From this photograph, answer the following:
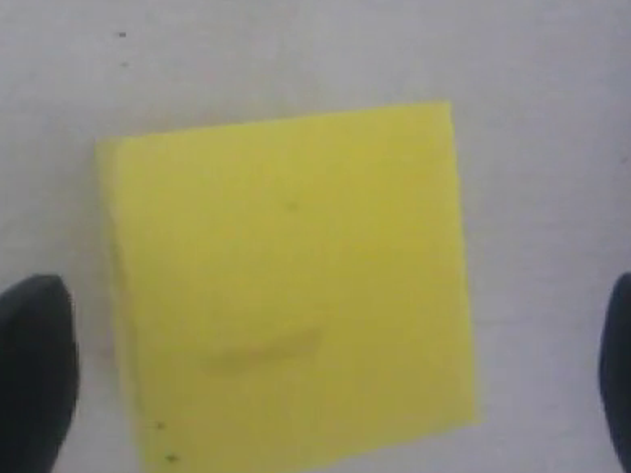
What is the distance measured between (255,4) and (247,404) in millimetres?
102

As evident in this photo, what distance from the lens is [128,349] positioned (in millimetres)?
125

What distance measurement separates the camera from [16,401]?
0.341ft

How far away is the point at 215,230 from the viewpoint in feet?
0.41

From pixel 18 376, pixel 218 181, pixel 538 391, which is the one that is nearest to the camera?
pixel 18 376

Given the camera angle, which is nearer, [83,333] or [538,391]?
[83,333]

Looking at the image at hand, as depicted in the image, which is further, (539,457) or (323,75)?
(539,457)

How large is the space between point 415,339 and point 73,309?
0.08 metres

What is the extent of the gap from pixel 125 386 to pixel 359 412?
2.79 inches

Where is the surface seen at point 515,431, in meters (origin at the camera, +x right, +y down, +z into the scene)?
(0.055, 0.053, 0.217)

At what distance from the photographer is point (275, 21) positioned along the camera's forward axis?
0.19m

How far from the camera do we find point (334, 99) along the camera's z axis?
194 millimetres

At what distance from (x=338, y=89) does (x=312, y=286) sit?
0.258 feet

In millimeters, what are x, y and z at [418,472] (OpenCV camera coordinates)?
(27, 61, 208)

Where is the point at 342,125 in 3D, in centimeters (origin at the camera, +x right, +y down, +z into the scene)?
(0.5, -1.9, 13.1)

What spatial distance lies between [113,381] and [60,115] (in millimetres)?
61

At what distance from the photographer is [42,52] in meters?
0.17

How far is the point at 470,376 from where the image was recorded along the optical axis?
14.1 cm

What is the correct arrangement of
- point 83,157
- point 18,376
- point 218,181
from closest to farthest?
point 18,376 → point 218,181 → point 83,157

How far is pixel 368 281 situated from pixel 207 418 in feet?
0.11

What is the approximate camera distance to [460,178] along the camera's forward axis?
0.21m

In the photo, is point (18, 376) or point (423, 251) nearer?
point (18, 376)

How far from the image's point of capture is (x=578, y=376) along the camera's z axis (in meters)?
0.22
